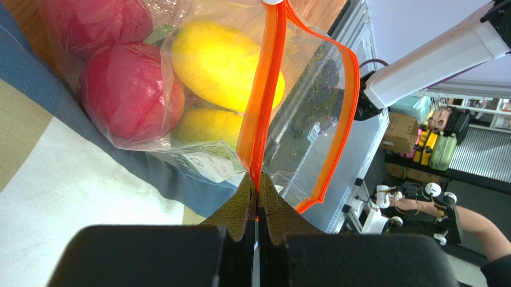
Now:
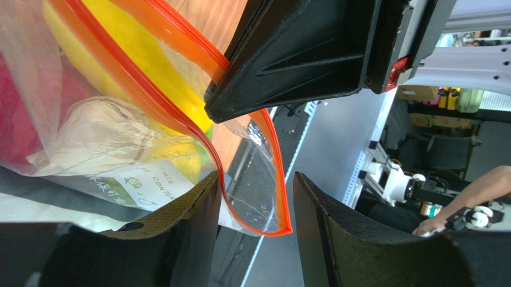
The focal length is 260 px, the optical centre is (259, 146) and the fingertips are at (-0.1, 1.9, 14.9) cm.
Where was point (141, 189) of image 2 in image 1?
[203, 167]
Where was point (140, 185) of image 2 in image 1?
[203, 165]
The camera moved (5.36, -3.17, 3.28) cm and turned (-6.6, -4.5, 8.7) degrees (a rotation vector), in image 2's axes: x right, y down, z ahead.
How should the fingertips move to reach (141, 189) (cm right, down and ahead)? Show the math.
Match in image 1: (203, 167)
Lens distortion: small
Without the rotation = (203, 167) rotated by (6.6, 4.5, -8.7) degrees = (226, 144)
Parallax in x = 226 - 141 = 85 px
Pixels from centre = 226 - 259 = -33 px
Depth = (focal length * move right - pixels from centre * move ahead) / parallax = (260 * 5.36 - (-33) * 3.28) / 85 = (1393.6 - (-108.24)) / 85 = 1501.84 / 85 = 17.7 cm
Right of the camera = (x - centre x) * depth / focal length = (141 - 259) * 17.7 / 260 = -8.0 cm
Down from the camera = (y - centre y) * depth / focal length = (189 - 146) * 17.7 / 260 = 2.9 cm
From the fingertips = (right, down, depth) - fingertips = (-8.0, 2.9, 17.7) - (-0.1, 1.9, 14.9) = (-7.9, 1.0, 2.8) cm
Between the fingers? no
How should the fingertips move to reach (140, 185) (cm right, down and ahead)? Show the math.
Match in image 1: (203, 165)
Lens distortion: small
Without the rotation = (203, 165) rotated by (6.6, 4.5, -8.7) degrees = (225, 142)
Parallax in x = 225 - 140 = 85 px
Pixels from centre = 225 - 259 = -34 px
Depth = (focal length * move right - pixels from centre * move ahead) / parallax = (260 * 5.36 - (-34) * 3.28) / 85 = (1393.6 - (-111.52)) / 85 = 1505.12 / 85 = 17.7 cm
Right of the camera = (x - centre x) * depth / focal length = (140 - 259) * 17.7 / 260 = -8.1 cm
Down from the camera = (y - centre y) * depth / focal length = (185 - 146) * 17.7 / 260 = 2.7 cm
From the fingertips = (right, down, depth) - fingertips = (-8.1, 2.7, 17.7) - (-0.1, 1.9, 14.9) = (-8.0, 0.8, 2.8) cm
Between the fingers? no
